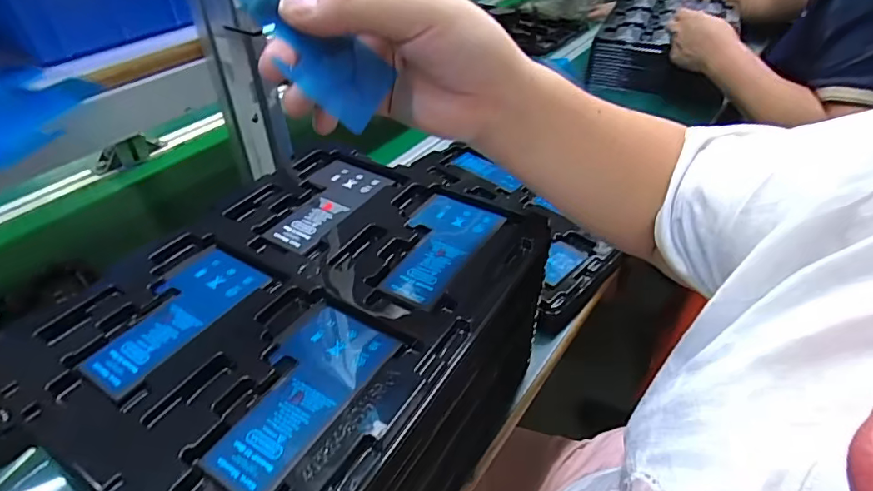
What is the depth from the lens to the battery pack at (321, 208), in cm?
37.3
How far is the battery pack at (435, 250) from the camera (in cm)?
33.4
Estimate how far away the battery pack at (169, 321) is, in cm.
29.3
